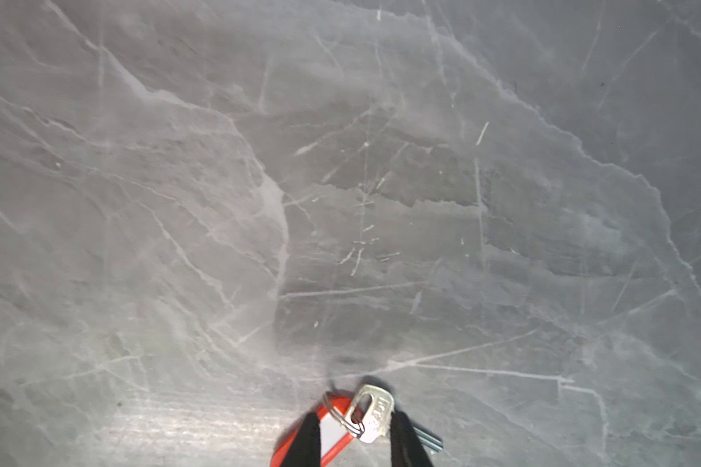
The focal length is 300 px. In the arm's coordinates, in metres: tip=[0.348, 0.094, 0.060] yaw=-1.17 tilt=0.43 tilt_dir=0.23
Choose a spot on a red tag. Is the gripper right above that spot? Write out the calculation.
Red tag: pixel (339, 404)
Going straight down, the gripper lands at: (343, 364)
Gap right in the picture ≈ -0.002 m
Gap up in the picture ≈ -0.019 m
Picture right, in the arm's axes = (cos(yaw), sin(yaw)) = (cos(-1.17), sin(-1.17)) = (0.390, -0.921)
Picture up, in the arm's axes = (-sin(yaw), cos(yaw)) = (0.921, 0.390)
Move = gap right × picture right + gap up × picture up = -0.002 × (0.390, -0.921) + (-0.019) × (0.921, 0.390) = (-0.018, -0.006) m
New position = tip + move = (0.348, 0.094) + (-0.018, -0.006) = (0.330, 0.088) m
Length of the move = √((-0.018)² + (-0.006)²) = 0.019 m
Lined up (within 0.02 m)? 0.019 < 0.02, so yes
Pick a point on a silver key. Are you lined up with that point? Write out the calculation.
Silver key: pixel (372, 410)
Going straight down, the gripper lands at: (343, 364)
Gap right in the picture ≈ 0.014 m
Gap up in the picture ≈ -0.021 m
Picture right, in the arm's axes = (cos(yaw), sin(yaw)) = (cos(-1.17), sin(-1.17)) = (0.390, -0.921)
Picture up, in the arm's axes = (-sin(yaw), cos(yaw)) = (0.921, 0.390)
Move = gap right × picture right + gap up × picture up = 0.014 × (0.390, -0.921) + (-0.021) × (0.921, 0.390) = (-0.014, -0.021) m
New position = tip + move = (0.348, 0.094) + (-0.014, -0.021) = (0.334, 0.073) m
Length of the move = √((-0.014)² + (-0.021)²) = 0.025 m
Lined up (within 0.02 m)? 0.025 ≥ 0.02, so no
